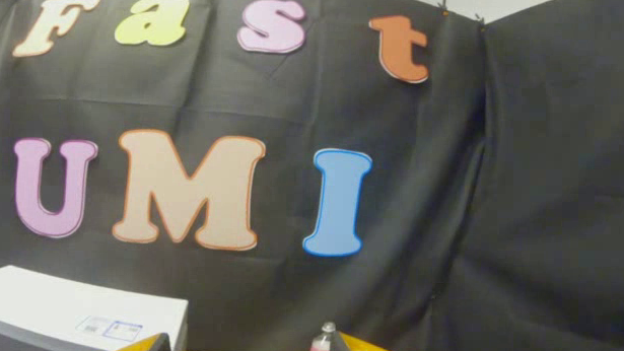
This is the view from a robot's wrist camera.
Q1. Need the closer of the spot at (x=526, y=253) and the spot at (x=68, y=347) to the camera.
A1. spot at (x=68, y=347)

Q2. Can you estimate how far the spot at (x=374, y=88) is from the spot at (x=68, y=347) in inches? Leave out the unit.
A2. 37.7

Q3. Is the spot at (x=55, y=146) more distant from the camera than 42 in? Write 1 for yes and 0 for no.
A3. 0

